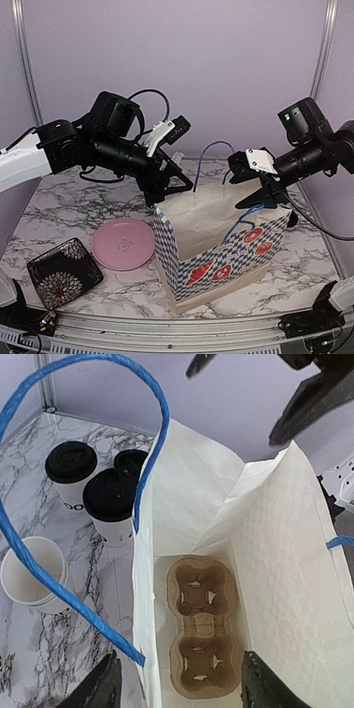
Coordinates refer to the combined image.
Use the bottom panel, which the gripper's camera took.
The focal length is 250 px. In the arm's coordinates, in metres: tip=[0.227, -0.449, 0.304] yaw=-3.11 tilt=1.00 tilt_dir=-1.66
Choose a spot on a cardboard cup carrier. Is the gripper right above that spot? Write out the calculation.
Cardboard cup carrier: pixel (196, 638)
Where the gripper would land: (147, 671)
Error right in the image ≈ 0.068 m
Error up in the image ≈ 0.049 m
Image right, in the arm's axes = (cos(yaw), sin(yaw)) = (cos(-3.11), sin(-3.11)) = (-1.000, -0.032)
Image up, in the arm's axes = (-sin(yaw), cos(yaw)) = (0.032, -1.000)
Move = error right · image right + error up · image up = 0.068 · (-1.000, -0.032) + 0.049 · (0.032, -1.000) = (-0.066, -0.051) m
New position = tip + move = (0.227, -0.449) + (-0.066, -0.051) = (0.161, -0.500) m
Length of the move = √((-0.066)² + (-0.051)²) = 0.083 m
Lined up (within 0.02 m)? 0.083 ≥ 0.02, so no
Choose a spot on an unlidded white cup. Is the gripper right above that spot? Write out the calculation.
Unlidded white cup: pixel (20, 581)
Where the gripper would land: (147, 671)
Error right in the image ≈ -0.181 m
Error up in the image ≈ 0.097 m
Image right, in the arm's axes = (cos(yaw), sin(yaw)) = (cos(-3.11), sin(-3.11)) = (-1.000, -0.032)
Image up, in the arm's axes = (-sin(yaw), cos(yaw)) = (0.032, -1.000)
Move = error right · image right + error up · image up = -0.181 · (-1.000, -0.032) + 0.097 · (0.032, -1.000) = (0.184, -0.091) m
New position = tip + move = (0.227, -0.449) + (0.184, -0.091) = (0.411, -0.540) m
Length of the move = √(0.184² + (-0.091)²) = 0.205 m
Lined up (within 0.02 m)? 0.205 ≥ 0.02, so no
